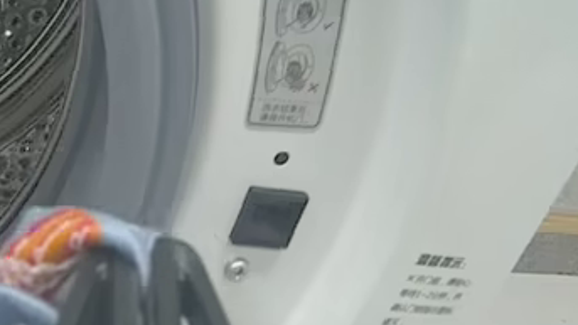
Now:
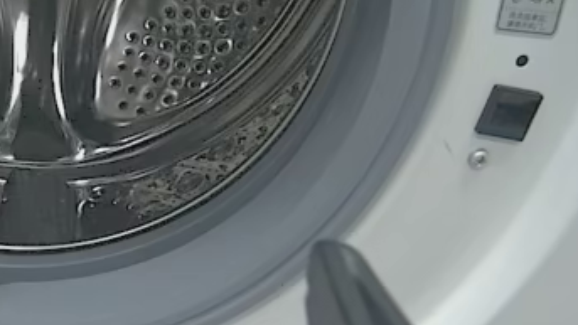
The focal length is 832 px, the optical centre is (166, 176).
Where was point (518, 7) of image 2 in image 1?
[273, 98]
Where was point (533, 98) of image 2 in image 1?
[297, 199]
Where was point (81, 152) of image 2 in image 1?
out of view
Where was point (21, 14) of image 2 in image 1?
out of view
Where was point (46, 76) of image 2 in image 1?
out of view
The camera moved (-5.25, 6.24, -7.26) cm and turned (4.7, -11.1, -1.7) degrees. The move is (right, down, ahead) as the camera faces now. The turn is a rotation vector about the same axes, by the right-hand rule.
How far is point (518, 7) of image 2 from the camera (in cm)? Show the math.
Same point in image 1: (273, 98)
Lens distortion: small
Without the rotation = (273, 98) rotated by (-4.7, 11.1, 1.7) degrees = (444, 171)
Parallax in y = 171 − 7 = 164 px
Pixels from centre = 171 − 176 = -5 px
Depth = (focal length × move down − pixels from centre × move ahead) / parallax = (832 × 6.24 − (-5) × (-7.26)) / 164 = (5191.68 − 36.3) / 164 = 5155.38 / 164 = 31.4 cm
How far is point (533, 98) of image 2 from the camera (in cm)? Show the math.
Same point in image 1: (297, 199)
Lens distortion: small
Without the rotation = (297, 199) rotated by (-4.7, 11.1, 1.7) degrees = (469, 277)
Parallax in y = 277 − 98 = 179 px
Pixels from centre = 277 − 176 = 101 px
Depth = (focal length × move down − pixels from centre × move ahead) / parallax = (832 × 6.24 − 101 × (-7.26)) / 179 = (5191.68 − (-733.26)) / 179 = 5924.94 / 179 = 33.1 cm
